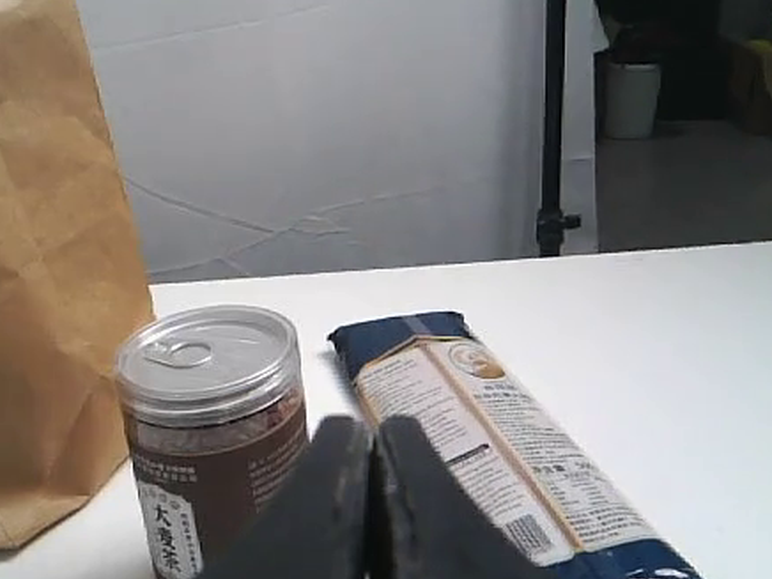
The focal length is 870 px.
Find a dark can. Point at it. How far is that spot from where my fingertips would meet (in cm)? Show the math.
Where the fingertips would meet: pixel (368, 524), depth ≈ 12.0 cm
Dark can: pixel (213, 436), depth ≈ 34.2 cm
Ahead = object depth − fingertip depth = 34.2 − 12.0 = 22.2 cm
Right of the fingertips ≈ -5.8 cm
Down from the fingertips ≈ 2.8 cm
Distance = √(ahead² + right² + down²) = √(22.2² + (-5.8)² + 2.8²) = 23.1 cm
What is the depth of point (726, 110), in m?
4.041
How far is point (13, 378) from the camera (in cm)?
42.7
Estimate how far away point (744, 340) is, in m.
0.588
